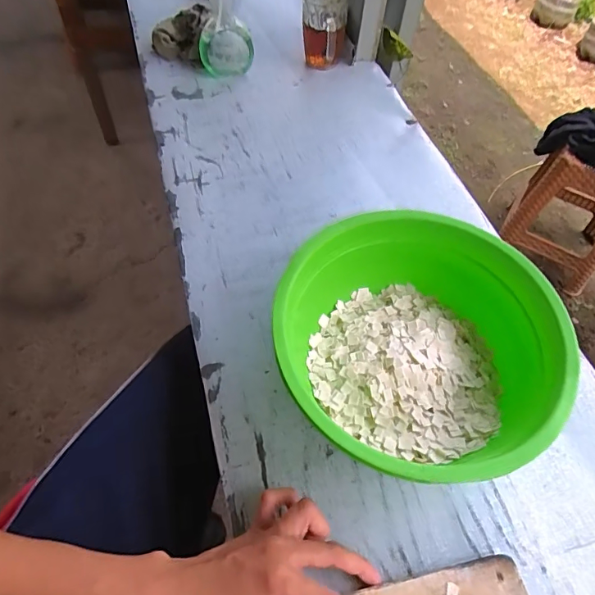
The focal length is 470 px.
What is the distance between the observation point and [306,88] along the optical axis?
810 mm

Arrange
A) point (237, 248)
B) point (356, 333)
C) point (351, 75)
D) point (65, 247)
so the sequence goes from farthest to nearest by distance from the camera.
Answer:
point (65, 247) > point (351, 75) > point (237, 248) > point (356, 333)

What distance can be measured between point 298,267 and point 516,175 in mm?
2014

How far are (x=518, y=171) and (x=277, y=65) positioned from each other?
166.8 centimetres

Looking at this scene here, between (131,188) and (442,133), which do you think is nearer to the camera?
(131,188)

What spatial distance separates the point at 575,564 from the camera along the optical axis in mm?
402

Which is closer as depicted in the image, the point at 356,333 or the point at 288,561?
the point at 288,561

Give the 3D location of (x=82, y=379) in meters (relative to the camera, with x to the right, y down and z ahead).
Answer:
(-0.590, 0.222, 1.315)

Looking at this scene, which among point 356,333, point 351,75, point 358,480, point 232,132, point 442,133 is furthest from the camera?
point 442,133

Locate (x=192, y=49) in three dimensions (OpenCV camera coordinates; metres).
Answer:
(-0.178, -0.421, 0.786)

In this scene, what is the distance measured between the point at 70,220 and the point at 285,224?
1.20 metres

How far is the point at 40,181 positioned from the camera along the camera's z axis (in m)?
1.64

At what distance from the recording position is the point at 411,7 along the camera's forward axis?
32.48 inches

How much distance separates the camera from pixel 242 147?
0.70m

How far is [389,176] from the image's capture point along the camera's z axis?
685 mm

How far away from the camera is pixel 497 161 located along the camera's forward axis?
7.028 ft

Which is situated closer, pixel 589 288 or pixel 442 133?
pixel 589 288

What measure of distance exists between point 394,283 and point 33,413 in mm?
1110

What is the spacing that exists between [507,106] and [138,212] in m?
2.07

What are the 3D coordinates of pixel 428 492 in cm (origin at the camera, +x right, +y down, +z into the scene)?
(11.9, 17.7, 43.0)

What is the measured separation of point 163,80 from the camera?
79.8 cm

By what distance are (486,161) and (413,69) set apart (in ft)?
2.51

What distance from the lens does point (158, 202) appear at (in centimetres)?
164.4
